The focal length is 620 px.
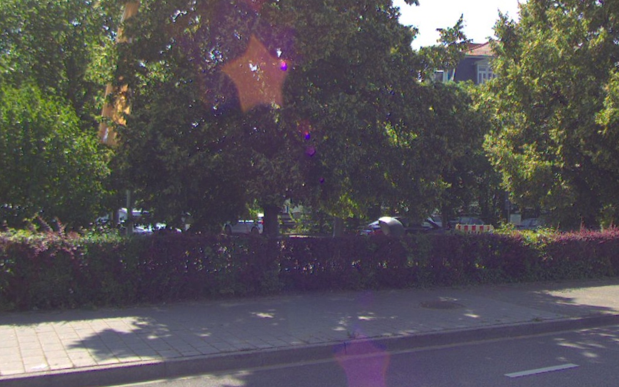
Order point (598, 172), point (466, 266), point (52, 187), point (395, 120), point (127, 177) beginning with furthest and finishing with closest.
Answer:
point (598, 172)
point (395, 120)
point (466, 266)
point (127, 177)
point (52, 187)

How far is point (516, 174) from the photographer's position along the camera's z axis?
18270 mm

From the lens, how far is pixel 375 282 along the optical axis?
1078 cm

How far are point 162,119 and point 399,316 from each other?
5202 millimetres

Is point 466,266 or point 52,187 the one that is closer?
point 52,187

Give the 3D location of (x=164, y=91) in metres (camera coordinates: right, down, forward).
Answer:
(-2.51, -1.70, 10.84)

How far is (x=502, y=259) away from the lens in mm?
12257

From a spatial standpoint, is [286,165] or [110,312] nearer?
[110,312]

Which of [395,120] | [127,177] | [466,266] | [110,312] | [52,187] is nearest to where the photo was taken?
[110,312]

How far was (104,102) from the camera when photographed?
11.5m

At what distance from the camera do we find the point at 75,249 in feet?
27.6

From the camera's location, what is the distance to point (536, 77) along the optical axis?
1738 cm

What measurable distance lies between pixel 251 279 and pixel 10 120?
444cm

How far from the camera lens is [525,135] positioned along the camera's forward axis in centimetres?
1906

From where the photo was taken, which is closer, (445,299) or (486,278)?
(445,299)

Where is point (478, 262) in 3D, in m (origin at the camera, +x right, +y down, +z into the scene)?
(3.42, 1.33, 12.28)

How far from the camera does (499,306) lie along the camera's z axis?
29.8 ft

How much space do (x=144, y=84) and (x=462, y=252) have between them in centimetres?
667

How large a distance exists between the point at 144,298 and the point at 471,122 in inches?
256

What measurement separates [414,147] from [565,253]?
13.1 ft

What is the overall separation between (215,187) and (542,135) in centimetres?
1149

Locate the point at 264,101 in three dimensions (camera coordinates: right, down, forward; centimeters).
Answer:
(-77, -152, 1068)

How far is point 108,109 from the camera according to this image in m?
12.3
